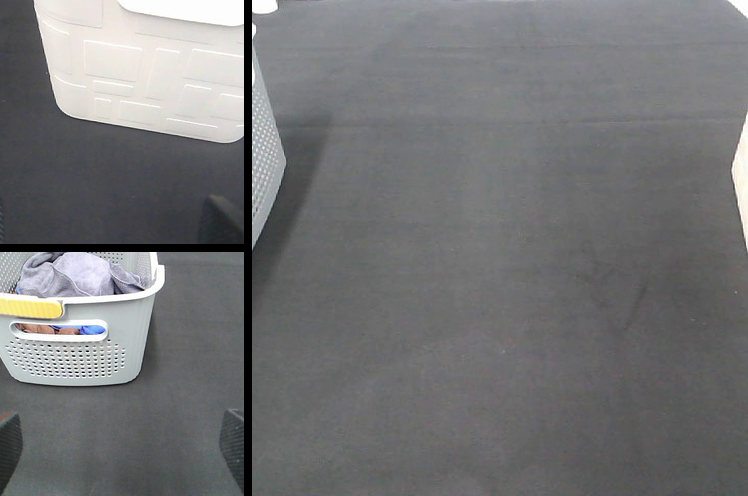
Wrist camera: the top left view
Q: In which direction and by how much should the end effector translate sideways to align with the white basket @ column 174, row 61?
a: 6.1cm to the right
b: 6.1cm to the left
A: a: 6.1cm to the right
Q: vertical gripper-frame offset to the white basket @ column 174, row 61? Use centimetres.
A: 1.9cm up
